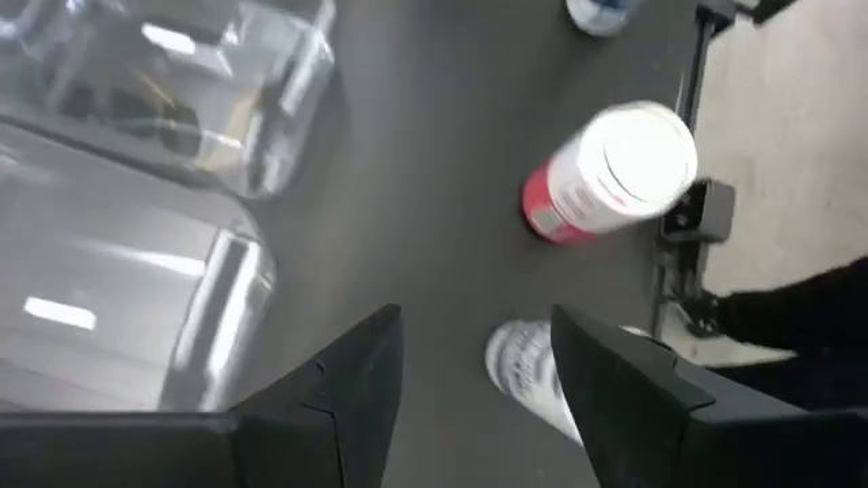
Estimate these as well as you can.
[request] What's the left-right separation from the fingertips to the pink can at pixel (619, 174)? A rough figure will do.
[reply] 9 cm right to line up with the pink can at pixel (619, 174).
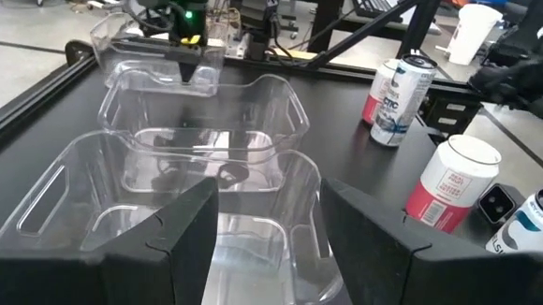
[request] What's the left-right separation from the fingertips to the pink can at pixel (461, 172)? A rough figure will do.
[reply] 23 cm right to line up with the pink can at pixel (461, 172).
